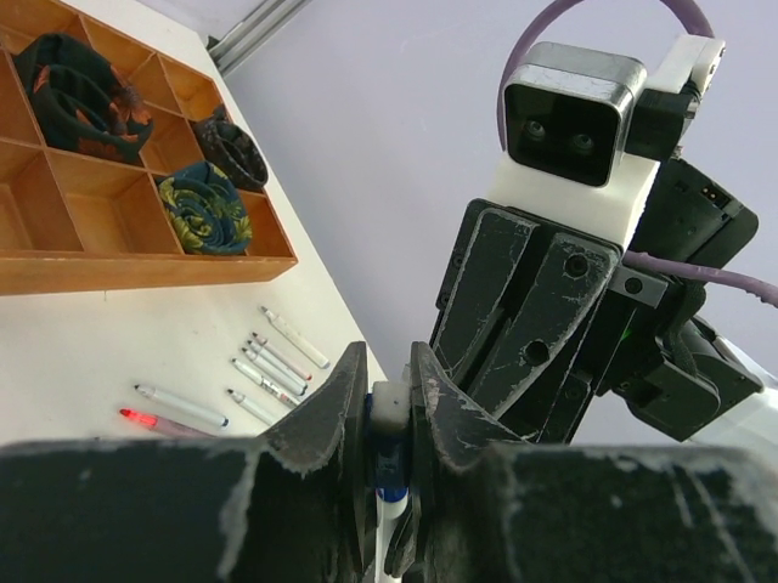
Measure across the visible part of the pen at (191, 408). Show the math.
Real size: about 8.1 cm
Edge pixels: (135, 385), (227, 423)
Apparent size = sqrt((227 - 135)^2 + (423 - 385)^2) = 100 px
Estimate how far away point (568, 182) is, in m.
0.18
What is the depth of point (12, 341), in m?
0.29
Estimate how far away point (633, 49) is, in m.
0.61
